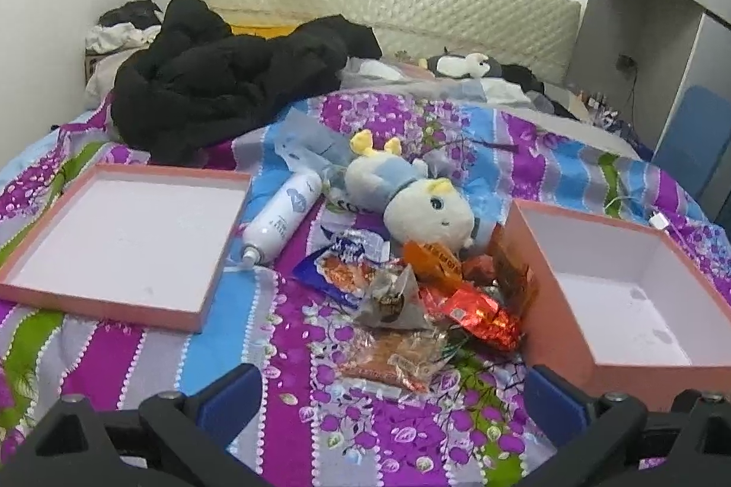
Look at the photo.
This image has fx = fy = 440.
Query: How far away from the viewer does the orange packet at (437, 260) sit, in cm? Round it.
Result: Approx. 56 centimeters.
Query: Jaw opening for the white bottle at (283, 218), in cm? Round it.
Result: Approx. 6 centimeters.
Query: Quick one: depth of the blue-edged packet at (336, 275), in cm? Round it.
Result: Approx. 58 centimeters.
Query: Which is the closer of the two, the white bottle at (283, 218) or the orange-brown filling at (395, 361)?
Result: The orange-brown filling.
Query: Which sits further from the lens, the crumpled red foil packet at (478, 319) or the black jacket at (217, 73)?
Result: The black jacket.
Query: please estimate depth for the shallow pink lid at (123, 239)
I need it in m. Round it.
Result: Approx. 0.56 meters.
